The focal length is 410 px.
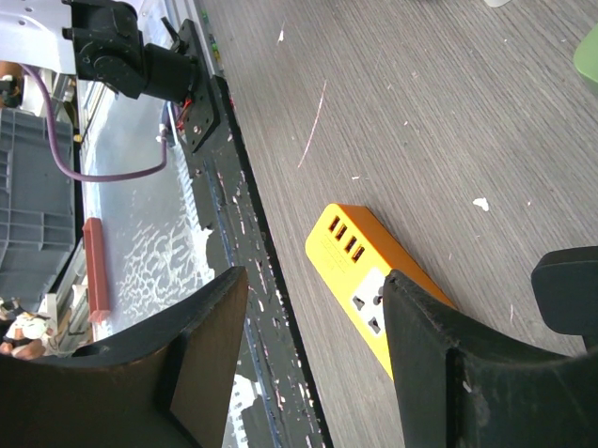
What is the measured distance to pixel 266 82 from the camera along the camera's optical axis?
1.401 feet

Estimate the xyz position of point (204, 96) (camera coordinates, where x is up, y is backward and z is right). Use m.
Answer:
(0.158, -0.509, -0.116)

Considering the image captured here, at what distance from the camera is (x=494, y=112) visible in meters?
0.234

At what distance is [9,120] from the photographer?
1.105 meters

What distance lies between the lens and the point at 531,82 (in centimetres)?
21.9

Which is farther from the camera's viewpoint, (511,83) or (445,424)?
(511,83)

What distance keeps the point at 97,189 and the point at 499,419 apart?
0.955 m

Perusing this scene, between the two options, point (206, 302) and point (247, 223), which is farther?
point (247, 223)

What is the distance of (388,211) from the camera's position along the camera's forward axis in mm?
289

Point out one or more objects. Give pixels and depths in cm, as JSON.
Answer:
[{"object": "black plug", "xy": [585, 288], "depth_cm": 16.0}, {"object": "orange power strip", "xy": [345, 252], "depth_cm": 27.6}]

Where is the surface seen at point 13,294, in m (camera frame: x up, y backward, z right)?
(-0.190, -1.125, -0.767)

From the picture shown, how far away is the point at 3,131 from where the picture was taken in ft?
3.559

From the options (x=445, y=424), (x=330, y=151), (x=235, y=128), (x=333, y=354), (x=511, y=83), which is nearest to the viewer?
(x=445, y=424)

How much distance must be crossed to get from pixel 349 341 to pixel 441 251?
4.11 inches

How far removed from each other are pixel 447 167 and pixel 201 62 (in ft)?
1.274

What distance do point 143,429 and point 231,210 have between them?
39.6 centimetres

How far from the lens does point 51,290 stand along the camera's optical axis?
45.88 inches

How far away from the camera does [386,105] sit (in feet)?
0.979
